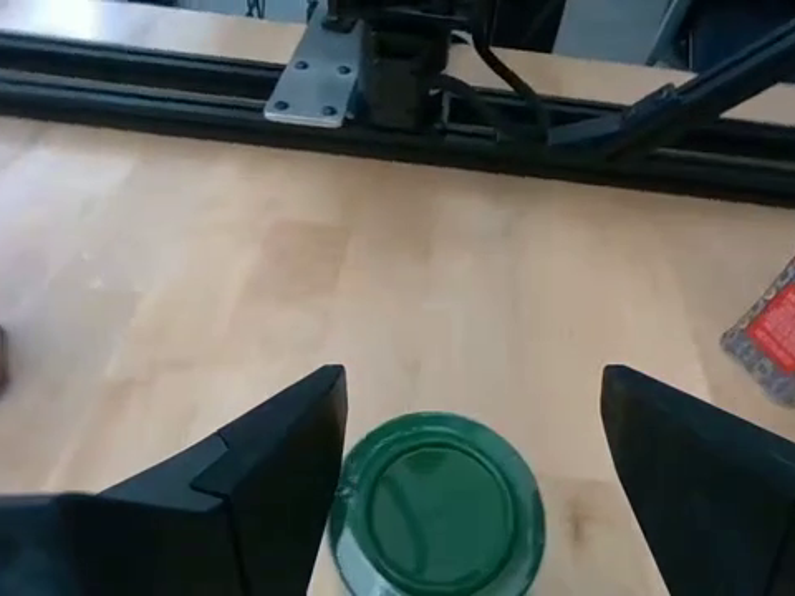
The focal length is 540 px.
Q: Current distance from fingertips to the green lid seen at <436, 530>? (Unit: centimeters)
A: 2.6
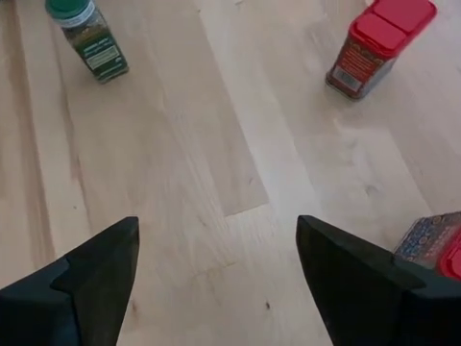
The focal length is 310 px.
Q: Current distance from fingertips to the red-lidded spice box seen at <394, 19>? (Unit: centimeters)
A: 27.2
